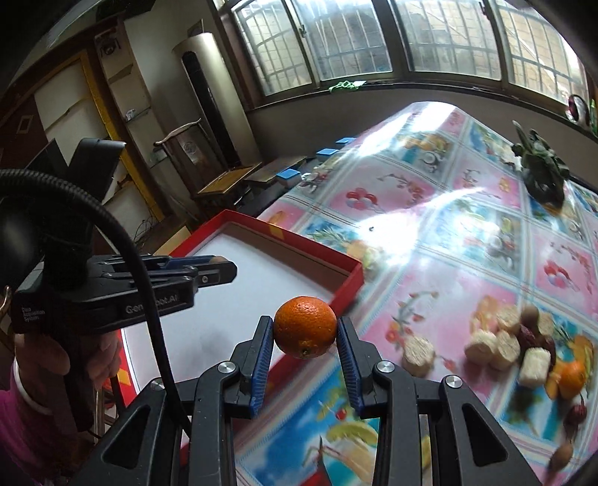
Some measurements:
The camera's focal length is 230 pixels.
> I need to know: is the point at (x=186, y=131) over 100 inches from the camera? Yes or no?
No.
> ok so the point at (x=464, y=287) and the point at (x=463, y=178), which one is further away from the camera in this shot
The point at (x=463, y=178).
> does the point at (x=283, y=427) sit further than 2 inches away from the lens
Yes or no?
Yes.
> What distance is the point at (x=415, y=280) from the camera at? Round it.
8 inches.
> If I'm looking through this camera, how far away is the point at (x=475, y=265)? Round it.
8 inches.
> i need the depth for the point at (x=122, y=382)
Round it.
7 inches.
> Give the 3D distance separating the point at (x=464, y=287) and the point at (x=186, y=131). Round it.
71 inches.
